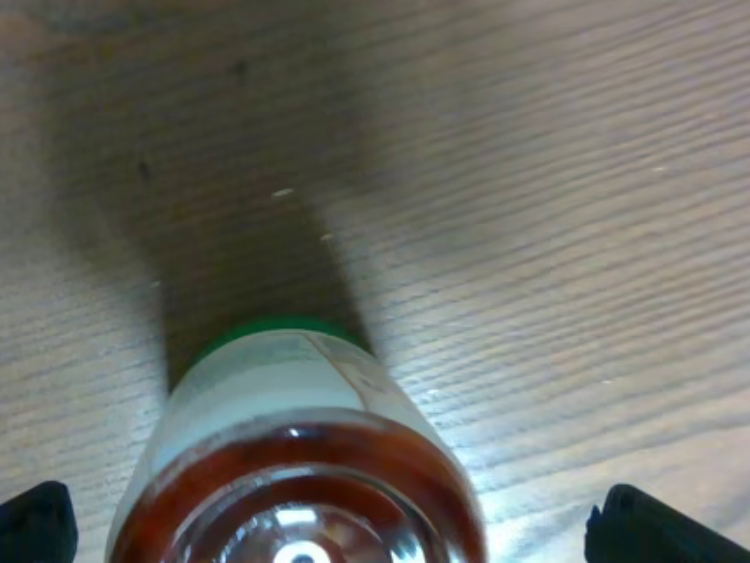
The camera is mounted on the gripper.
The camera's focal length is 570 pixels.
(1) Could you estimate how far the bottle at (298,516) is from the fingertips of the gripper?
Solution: 6 millimeters in a straight line.
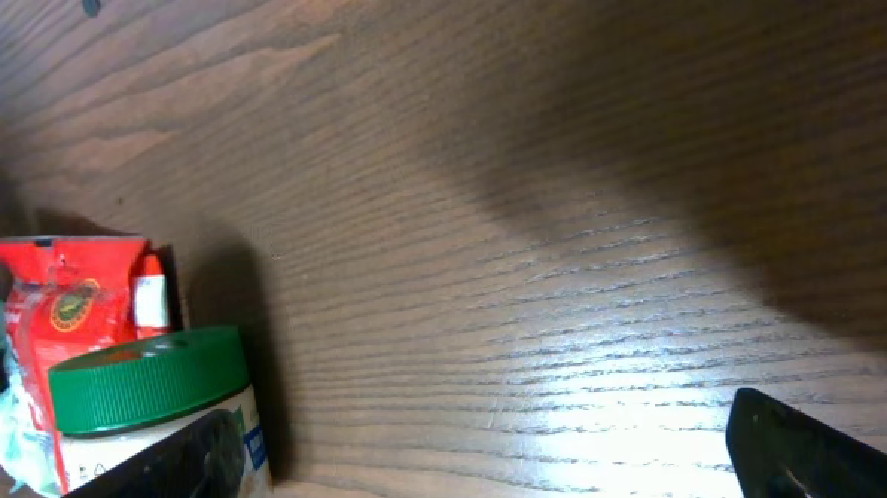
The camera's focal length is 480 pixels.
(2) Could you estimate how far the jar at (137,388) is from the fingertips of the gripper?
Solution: 137 millimeters in a straight line.
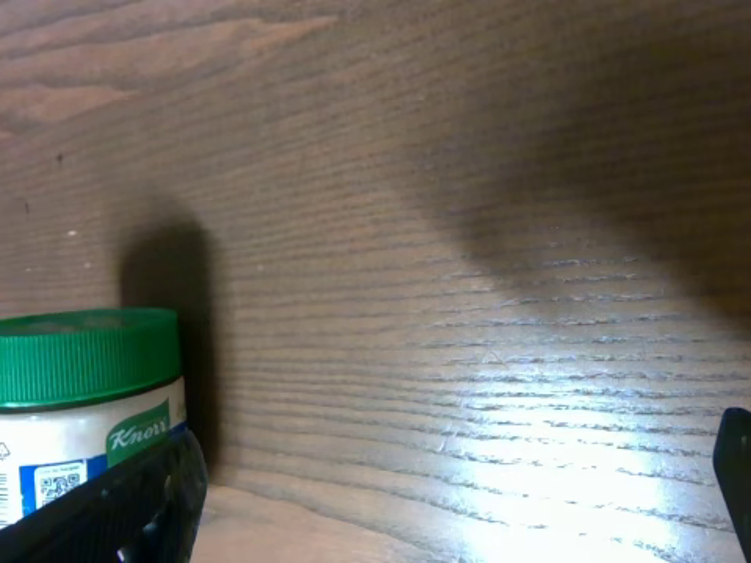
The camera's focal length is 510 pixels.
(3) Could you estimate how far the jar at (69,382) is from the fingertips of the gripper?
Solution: 138 millimeters in a straight line.
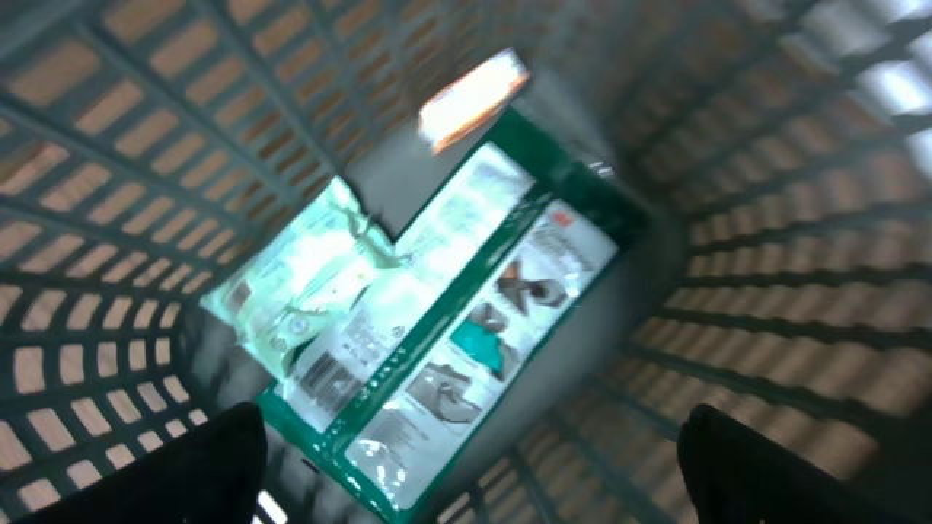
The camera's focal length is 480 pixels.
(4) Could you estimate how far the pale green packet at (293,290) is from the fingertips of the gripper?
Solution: 260 millimeters in a straight line.
